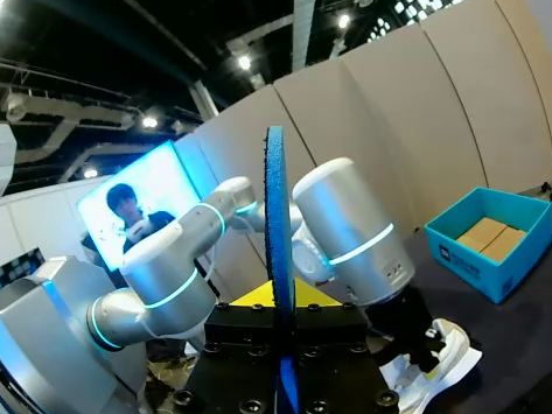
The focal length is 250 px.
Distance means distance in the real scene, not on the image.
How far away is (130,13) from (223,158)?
309.6 centimetres

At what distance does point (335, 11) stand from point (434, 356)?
6101 mm

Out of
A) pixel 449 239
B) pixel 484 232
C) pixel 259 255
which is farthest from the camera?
pixel 259 255

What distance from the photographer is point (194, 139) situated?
6.664 ft

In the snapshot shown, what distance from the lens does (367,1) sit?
12.297 ft

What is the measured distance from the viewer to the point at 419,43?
1459 mm

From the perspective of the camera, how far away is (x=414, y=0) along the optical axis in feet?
9.323

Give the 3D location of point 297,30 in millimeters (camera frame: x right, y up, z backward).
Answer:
(413, 3759, -4266)

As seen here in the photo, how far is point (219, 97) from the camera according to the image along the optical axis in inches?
223.25

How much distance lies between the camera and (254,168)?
199.5 cm

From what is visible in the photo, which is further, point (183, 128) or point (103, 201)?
point (183, 128)

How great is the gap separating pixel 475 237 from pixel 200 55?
5.470 meters

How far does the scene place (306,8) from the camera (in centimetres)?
371.8

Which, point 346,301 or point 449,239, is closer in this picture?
point 449,239

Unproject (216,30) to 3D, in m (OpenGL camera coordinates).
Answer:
(-1.229, 3.441, -3.836)

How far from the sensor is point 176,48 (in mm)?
3799

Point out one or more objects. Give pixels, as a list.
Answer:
- insole [277, 254]

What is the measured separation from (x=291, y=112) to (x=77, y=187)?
309.8cm
